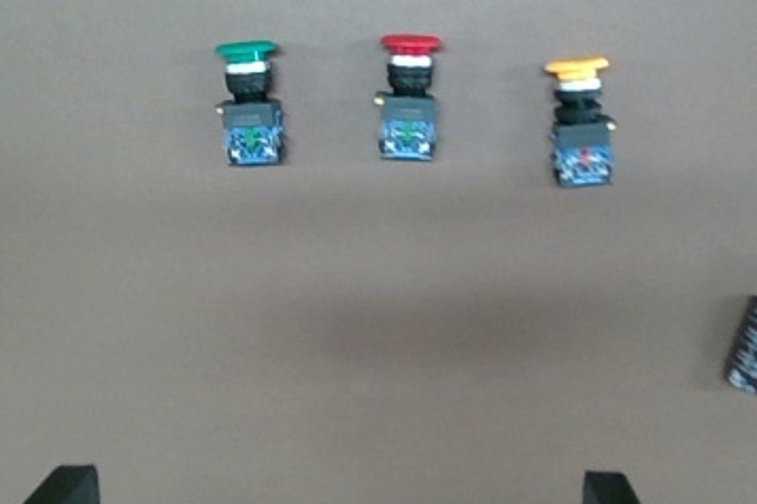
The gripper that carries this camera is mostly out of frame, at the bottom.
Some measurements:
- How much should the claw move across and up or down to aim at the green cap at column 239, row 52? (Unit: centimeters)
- Lining up the fingers on the green cap at column 239, row 52 means moving them 8.9 centimeters to the left and 10.6 centimeters up.
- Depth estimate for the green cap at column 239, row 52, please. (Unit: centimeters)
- From the viewpoint of this photo, the green cap at column 239, row 52 is 51.9 centimeters away.
